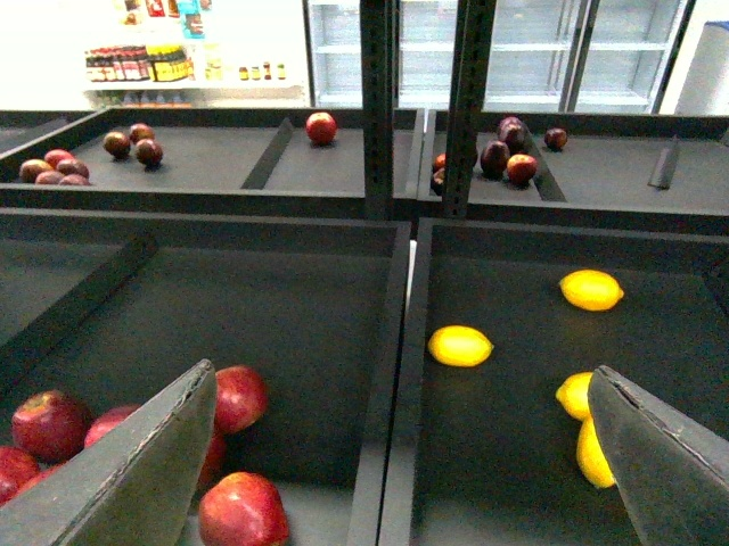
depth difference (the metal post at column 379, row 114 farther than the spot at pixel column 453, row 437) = 10.1 in.
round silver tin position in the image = Round silver tin not visible.
